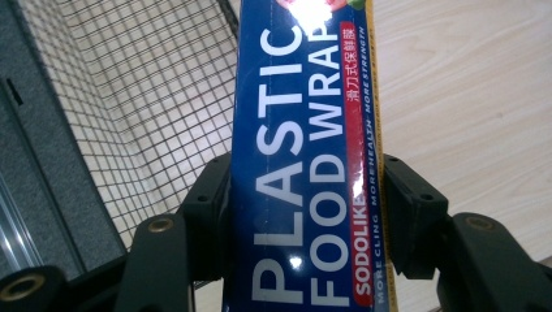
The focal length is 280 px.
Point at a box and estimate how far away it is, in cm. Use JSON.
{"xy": [311, 263], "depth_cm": 7.7}
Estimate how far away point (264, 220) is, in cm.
8.2
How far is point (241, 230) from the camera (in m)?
0.083
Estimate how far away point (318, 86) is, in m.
0.090
